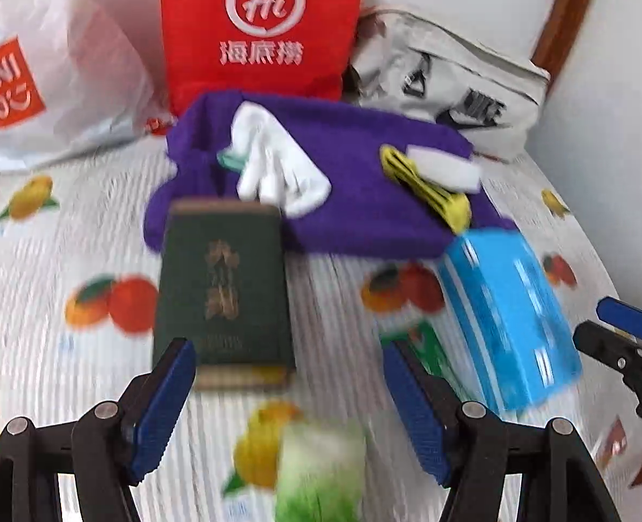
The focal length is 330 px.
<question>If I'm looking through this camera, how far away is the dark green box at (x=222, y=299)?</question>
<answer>about 7.0 in</answer>
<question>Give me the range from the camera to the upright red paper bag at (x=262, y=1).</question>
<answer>about 10.7 in</answer>
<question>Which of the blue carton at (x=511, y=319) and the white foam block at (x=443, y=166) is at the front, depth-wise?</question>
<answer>the blue carton</answer>
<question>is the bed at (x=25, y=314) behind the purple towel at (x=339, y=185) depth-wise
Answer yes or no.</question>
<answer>no</answer>
